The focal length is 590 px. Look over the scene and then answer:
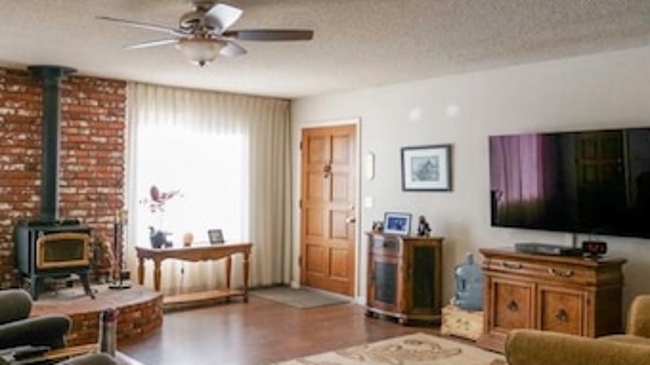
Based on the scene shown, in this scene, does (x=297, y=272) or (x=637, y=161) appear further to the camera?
(x=297, y=272)

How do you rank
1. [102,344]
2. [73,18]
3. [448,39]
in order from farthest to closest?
[448,39] → [73,18] → [102,344]

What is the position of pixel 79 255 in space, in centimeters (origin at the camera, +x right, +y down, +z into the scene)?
(-229, 68, 525)

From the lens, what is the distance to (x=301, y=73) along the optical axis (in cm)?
588

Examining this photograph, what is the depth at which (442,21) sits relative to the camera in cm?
412

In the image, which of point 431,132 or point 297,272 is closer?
point 431,132

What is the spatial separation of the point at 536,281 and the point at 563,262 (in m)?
0.27

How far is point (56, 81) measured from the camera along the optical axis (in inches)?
210

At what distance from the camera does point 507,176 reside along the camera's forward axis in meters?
5.62

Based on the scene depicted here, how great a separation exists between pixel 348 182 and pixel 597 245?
2.82 metres

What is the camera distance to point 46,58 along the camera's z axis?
490 centimetres

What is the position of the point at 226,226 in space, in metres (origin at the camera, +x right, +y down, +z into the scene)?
(-1.22, 0.54, 7.21)

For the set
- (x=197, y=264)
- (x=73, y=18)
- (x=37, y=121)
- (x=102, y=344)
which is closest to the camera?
(x=102, y=344)

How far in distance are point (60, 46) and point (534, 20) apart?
3.47 meters

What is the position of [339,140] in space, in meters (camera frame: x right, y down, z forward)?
(0.13, -0.51, 7.30)

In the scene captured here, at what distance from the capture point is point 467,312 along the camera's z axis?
18.5 ft

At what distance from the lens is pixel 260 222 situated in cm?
754

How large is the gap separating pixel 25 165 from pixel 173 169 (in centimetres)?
171

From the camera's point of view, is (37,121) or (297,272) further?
(297,272)

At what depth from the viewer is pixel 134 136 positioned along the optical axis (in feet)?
20.6

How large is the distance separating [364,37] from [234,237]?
3.60 m

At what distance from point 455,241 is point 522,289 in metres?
1.07

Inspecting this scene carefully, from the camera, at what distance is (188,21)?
327 cm
